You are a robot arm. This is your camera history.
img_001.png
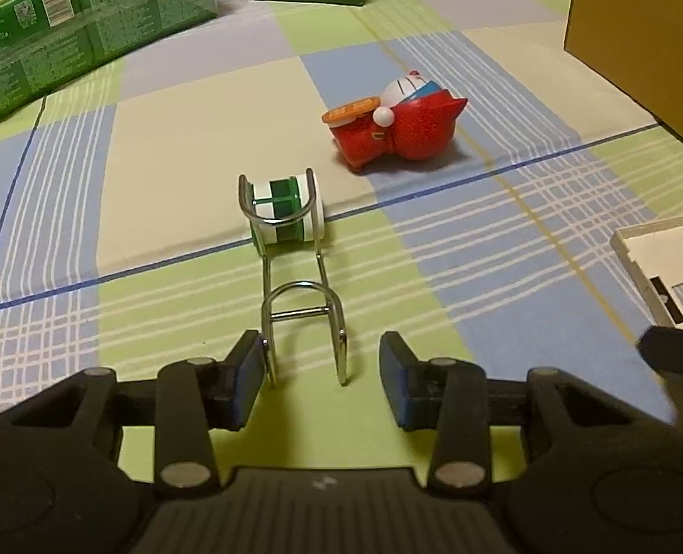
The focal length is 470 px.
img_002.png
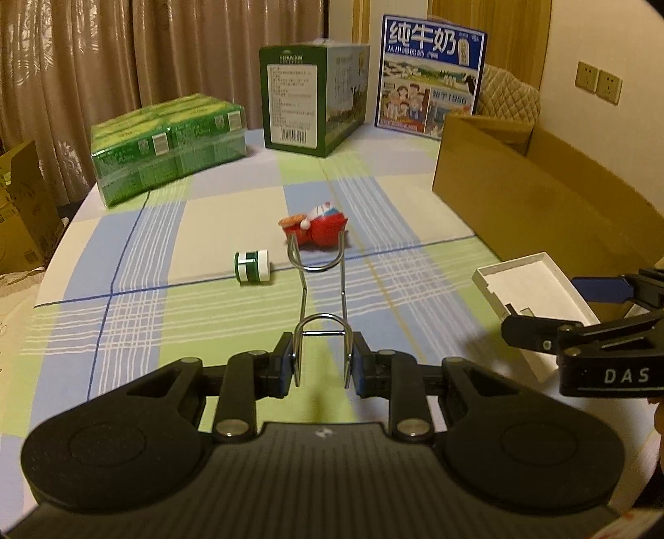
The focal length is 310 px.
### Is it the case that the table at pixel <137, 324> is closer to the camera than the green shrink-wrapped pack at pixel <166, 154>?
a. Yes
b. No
a.

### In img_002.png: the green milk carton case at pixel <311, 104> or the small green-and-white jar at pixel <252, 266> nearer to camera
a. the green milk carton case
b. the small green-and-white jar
b.

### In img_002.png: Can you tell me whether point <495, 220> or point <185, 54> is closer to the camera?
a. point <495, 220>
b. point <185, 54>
a.

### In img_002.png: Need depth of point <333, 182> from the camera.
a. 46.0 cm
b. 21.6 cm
a.

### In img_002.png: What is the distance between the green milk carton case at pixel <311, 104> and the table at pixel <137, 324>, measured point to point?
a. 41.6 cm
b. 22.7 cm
a.

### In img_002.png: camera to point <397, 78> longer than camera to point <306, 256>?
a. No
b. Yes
b.

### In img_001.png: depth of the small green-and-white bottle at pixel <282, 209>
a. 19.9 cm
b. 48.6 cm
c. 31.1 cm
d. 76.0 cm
a.

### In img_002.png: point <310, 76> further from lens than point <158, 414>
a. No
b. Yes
b.

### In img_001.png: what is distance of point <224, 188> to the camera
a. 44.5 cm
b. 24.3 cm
b.

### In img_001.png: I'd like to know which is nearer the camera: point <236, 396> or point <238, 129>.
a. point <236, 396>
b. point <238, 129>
a.

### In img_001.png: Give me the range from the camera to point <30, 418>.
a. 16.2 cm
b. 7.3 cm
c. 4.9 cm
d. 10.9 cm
b.

